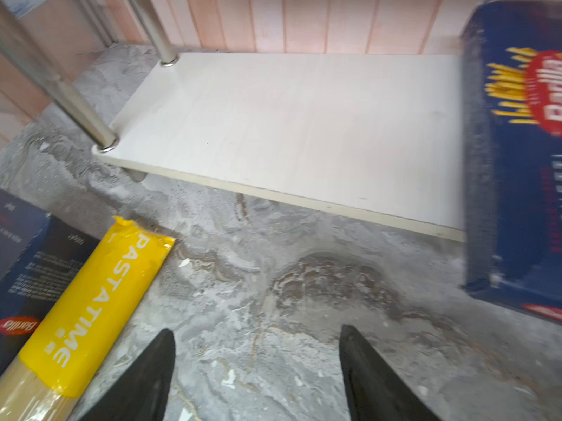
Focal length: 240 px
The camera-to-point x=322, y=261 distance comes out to 24.9 centimeters.
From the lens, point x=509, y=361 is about 20.5 centimeters away.
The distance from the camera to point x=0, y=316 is 18.7 centimeters.
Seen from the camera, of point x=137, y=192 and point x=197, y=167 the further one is point x=137, y=192.
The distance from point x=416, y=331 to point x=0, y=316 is 37.1 centimeters.
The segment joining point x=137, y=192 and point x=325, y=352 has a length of 29.5 centimeters.
